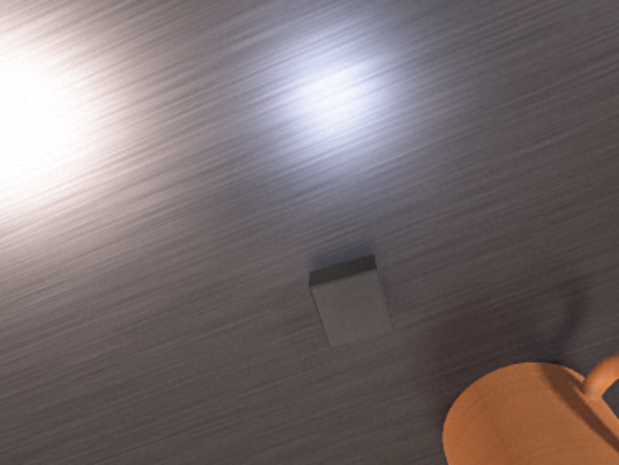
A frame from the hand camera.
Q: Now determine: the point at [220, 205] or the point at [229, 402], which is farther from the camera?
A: the point at [229, 402]
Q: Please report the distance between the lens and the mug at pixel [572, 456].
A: 19.3cm from the camera.
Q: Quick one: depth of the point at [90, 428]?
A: Around 27.1cm.
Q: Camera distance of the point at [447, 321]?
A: 24.5cm or so.
